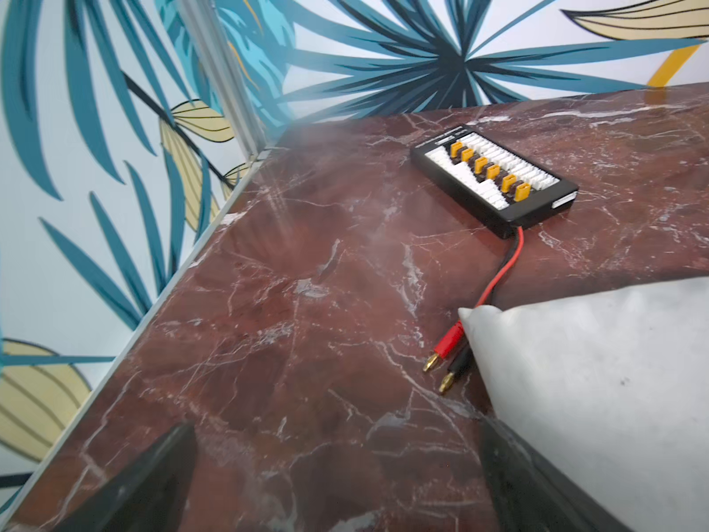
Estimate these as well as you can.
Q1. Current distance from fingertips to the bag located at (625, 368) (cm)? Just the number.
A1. 12.3

